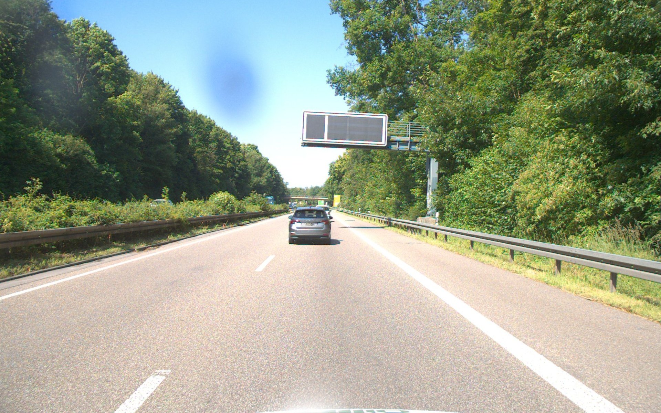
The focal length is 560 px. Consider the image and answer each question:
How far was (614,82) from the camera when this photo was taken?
1279cm

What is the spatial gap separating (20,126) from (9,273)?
35.2 m

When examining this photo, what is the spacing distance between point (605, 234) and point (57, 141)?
47769 mm

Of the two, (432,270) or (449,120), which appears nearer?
(432,270)

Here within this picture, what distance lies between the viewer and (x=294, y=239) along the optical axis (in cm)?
2084

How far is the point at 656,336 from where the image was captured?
6.66 m

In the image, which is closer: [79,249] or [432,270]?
[432,270]

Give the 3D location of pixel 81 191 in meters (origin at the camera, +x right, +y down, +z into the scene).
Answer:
(-24.56, -1.11, 53.53)

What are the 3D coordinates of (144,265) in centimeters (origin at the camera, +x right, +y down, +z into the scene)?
(-470, 147, 1364)

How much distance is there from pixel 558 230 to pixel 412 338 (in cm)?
1146

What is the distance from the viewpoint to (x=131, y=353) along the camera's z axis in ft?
18.7

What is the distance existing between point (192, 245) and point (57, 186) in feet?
114

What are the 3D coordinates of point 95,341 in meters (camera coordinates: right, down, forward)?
(-2.63, 1.45, 6.08)

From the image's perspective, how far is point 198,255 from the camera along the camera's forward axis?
16377 mm

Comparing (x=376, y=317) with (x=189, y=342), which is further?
(x=376, y=317)

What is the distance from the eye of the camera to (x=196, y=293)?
952 cm

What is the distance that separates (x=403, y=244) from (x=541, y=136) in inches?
254

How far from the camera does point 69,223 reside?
50.7 ft

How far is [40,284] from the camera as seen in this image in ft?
33.8

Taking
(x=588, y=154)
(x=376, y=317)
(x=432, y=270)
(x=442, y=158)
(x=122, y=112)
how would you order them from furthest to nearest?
(x=122, y=112)
(x=442, y=158)
(x=588, y=154)
(x=432, y=270)
(x=376, y=317)

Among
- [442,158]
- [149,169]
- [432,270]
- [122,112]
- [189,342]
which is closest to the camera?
[189,342]

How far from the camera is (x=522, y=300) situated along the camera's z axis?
9.11 m

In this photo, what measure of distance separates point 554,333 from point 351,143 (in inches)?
1187
